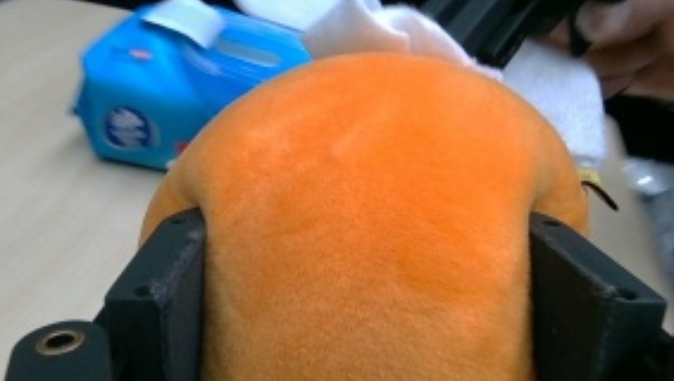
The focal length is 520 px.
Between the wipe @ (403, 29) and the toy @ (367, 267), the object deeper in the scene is the wipe.
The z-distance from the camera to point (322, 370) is 7.0 cm.
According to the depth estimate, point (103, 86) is 28.6 cm from the camera.
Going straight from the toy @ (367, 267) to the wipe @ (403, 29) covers 7.1 cm.
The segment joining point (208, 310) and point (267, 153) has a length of 2.7 cm.
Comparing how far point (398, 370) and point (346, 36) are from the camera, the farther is point (346, 36).
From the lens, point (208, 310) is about 7.9 cm away.
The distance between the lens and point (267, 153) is 8.6 cm.
